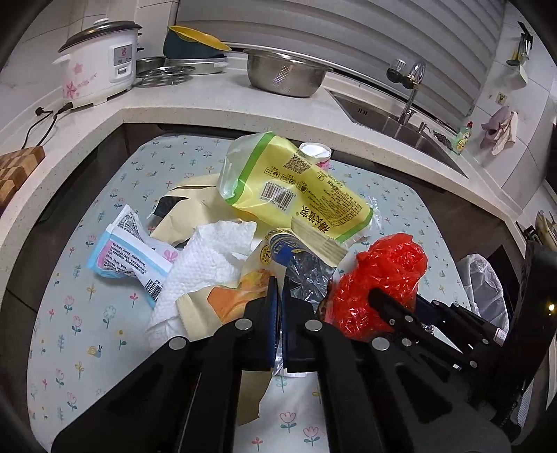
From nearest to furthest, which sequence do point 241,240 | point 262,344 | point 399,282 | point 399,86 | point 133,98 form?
point 262,344 → point 399,282 → point 241,240 → point 133,98 → point 399,86

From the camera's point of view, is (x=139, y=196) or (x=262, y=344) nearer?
(x=262, y=344)

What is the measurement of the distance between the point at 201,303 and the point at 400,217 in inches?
15.19

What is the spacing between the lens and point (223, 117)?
1.242 feet

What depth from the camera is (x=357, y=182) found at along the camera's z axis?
421 mm

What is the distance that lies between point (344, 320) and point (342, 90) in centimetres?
96.7

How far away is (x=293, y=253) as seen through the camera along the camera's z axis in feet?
0.444

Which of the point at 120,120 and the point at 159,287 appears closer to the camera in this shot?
the point at 159,287

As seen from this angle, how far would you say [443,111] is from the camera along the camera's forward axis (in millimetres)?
833

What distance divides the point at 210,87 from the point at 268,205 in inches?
18.98

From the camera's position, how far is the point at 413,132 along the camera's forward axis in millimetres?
803

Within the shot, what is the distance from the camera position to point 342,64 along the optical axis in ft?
2.445

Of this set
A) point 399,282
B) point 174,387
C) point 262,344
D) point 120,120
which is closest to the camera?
point 174,387

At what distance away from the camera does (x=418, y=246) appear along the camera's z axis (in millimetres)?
191

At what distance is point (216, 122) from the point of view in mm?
385

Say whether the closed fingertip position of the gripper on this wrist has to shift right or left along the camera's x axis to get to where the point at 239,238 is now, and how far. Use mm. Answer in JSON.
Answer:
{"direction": "left", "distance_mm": 37}

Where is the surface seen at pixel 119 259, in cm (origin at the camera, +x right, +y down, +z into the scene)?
(-14.7, 3.1, 15.5)

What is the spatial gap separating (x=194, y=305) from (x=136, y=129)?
46.2cm

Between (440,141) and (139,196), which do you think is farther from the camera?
(440,141)

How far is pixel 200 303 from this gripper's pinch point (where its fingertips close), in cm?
6.0

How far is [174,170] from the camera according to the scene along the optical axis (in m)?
0.333

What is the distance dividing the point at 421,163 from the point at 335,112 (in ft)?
0.890

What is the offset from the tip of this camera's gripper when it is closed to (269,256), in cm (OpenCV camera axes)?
(-0.6, -1.5, 0.8)

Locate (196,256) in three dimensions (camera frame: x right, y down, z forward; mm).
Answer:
(-72, 26, 176)

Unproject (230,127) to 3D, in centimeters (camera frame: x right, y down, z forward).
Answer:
(-9.8, -20.1, 39.5)

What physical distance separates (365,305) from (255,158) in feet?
0.532

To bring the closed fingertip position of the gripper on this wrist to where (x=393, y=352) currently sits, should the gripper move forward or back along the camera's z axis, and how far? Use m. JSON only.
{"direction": "back", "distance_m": 0.072}
